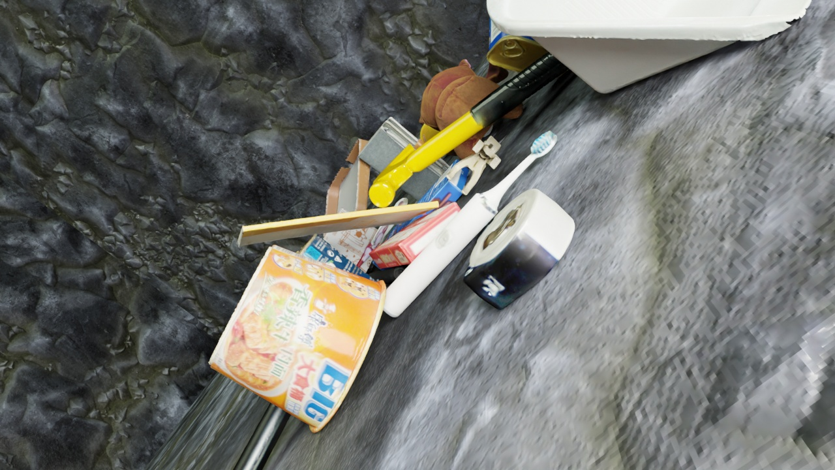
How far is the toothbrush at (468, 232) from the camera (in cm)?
53.6
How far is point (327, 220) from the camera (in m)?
0.672
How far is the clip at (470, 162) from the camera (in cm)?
70.5
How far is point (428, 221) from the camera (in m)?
0.773
